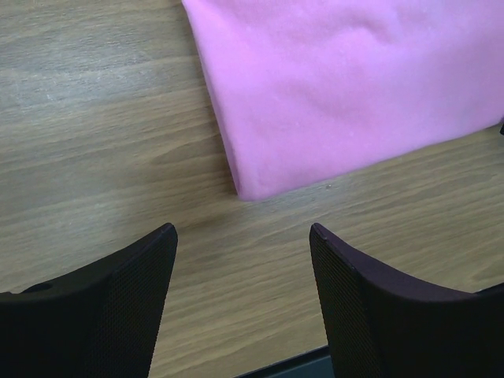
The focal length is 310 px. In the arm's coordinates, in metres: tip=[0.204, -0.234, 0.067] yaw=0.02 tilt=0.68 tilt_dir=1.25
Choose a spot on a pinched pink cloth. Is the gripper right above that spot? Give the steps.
Pinched pink cloth: pixel (327, 88)
Spot straight below the gripper: (222, 202)
Error right in the picture ≈ 0.066 m
Error up in the picture ≈ 0.071 m
Picture right, in the arm's axes = (cos(yaw), sin(yaw)) = (cos(0.02), sin(0.02)) = (1.000, 0.020)
Picture up, in the arm's axes = (-sin(yaw), cos(yaw)) = (-0.020, 1.000)
Move = error right × picture right + error up × picture up = 0.066 × (1.000, 0.020) + 0.071 × (-0.020, 1.000) = (0.065, 0.072) m
Goal = tip + move = (0.204, -0.234) + (0.065, 0.072) = (0.269, -0.162) m
Distance to move = √(0.065² + 0.072²) = 0.097 m
Lined up (within 0.02 m)? 0.097 ≥ 0.02, so no
